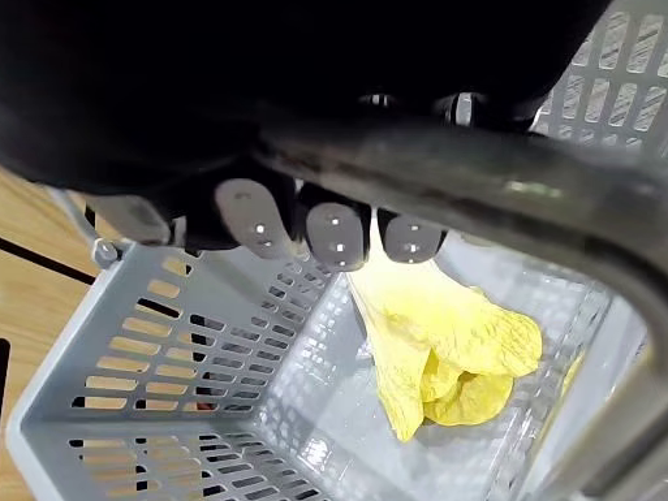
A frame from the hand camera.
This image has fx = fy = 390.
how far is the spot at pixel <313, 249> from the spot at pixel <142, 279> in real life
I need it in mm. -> 190 millimetres
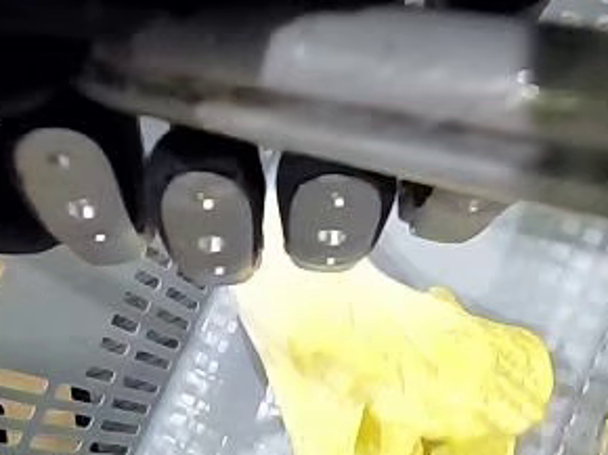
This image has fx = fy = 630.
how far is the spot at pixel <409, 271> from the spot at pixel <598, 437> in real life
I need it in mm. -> 111 millimetres
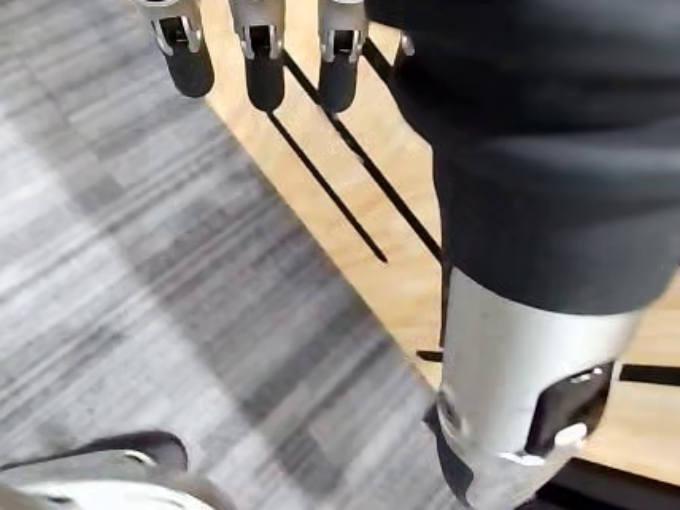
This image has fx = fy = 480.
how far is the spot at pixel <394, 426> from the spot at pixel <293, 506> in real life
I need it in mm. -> 203 millimetres
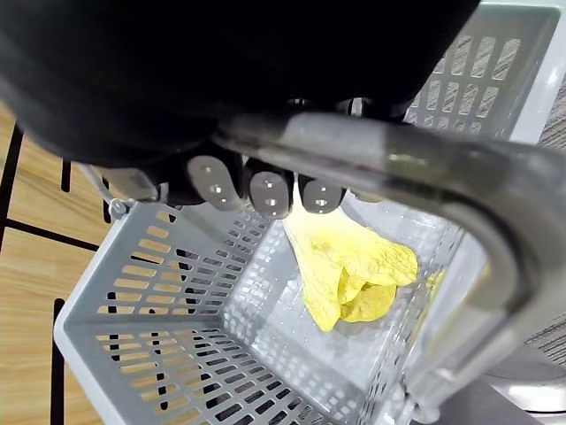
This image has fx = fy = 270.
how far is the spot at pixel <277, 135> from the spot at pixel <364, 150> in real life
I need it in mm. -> 20 millimetres
